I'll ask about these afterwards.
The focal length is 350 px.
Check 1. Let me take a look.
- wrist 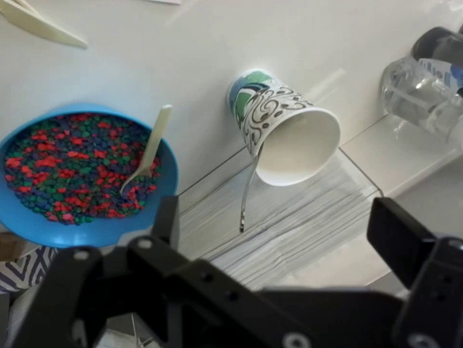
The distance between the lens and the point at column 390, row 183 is forty-six centimetres.
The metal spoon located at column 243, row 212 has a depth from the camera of forty-three centimetres.
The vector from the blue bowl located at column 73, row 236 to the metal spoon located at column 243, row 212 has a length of twenty centimetres.
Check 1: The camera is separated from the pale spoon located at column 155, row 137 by thirty-one centimetres.
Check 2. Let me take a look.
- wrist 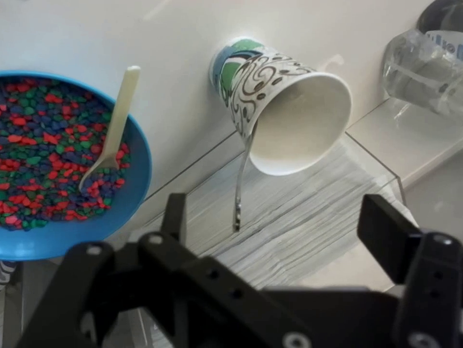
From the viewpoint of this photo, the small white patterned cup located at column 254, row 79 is twenty-six centimetres away.
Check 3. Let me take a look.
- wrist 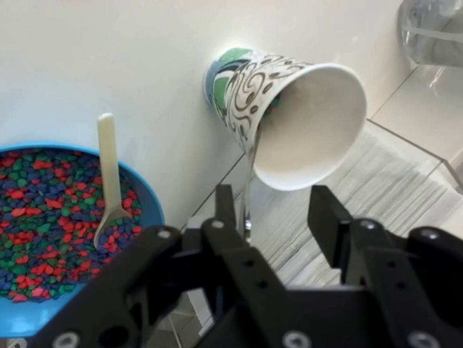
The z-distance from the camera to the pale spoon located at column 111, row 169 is twenty-two centimetres.
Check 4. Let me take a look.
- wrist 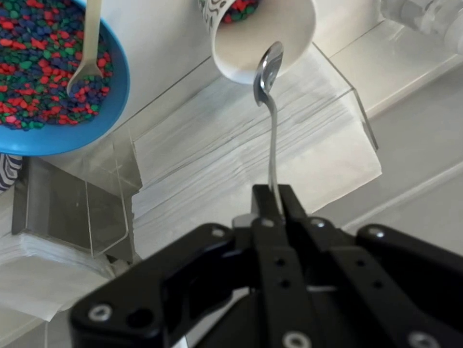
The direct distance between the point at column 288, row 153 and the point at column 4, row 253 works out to thirty-two centimetres.
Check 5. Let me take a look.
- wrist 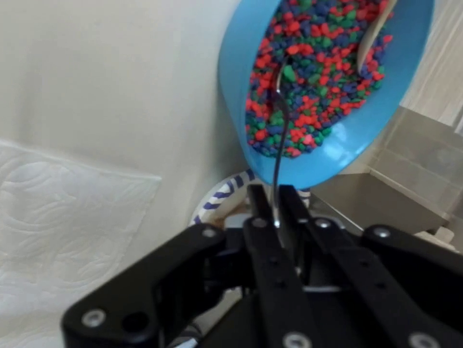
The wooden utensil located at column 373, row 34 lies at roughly twenty-five centimetres from the camera.
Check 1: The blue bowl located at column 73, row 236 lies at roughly thirty-eight centimetres from the camera.
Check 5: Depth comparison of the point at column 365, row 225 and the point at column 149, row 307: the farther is the point at column 365, row 225.
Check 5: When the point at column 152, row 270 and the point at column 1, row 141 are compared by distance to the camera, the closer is the point at column 152, row 270.
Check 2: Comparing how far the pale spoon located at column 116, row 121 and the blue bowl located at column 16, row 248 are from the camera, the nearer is the pale spoon.
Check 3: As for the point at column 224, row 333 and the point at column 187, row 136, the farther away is the point at column 187, row 136.
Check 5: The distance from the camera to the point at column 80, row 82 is twenty centimetres.
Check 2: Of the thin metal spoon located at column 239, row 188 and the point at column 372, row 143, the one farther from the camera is the point at column 372, row 143.
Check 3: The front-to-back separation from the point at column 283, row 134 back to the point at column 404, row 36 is eight centimetres.
